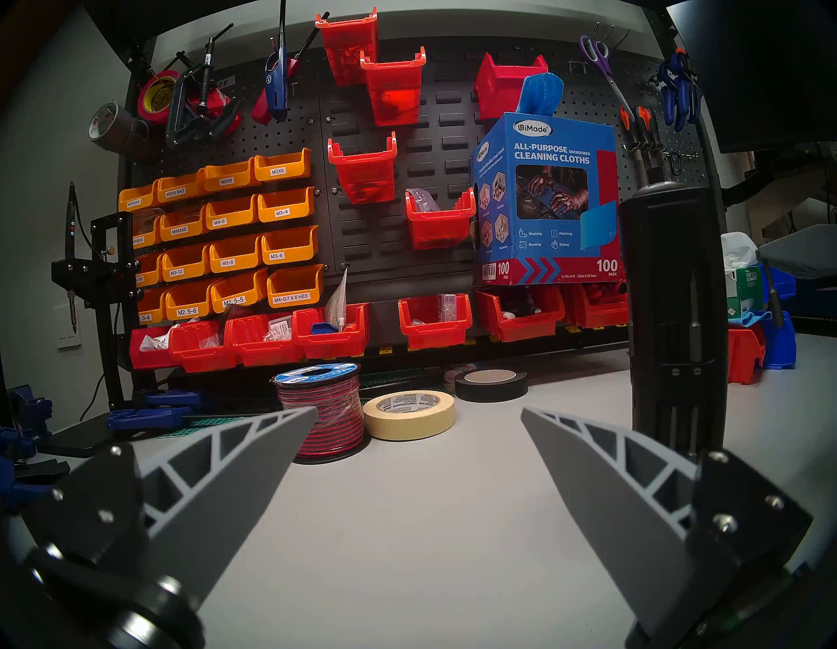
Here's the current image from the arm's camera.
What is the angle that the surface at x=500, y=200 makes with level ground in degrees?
86
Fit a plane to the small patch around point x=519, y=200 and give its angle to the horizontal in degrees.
86
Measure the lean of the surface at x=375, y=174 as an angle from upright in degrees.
57
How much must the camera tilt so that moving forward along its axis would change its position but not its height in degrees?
5
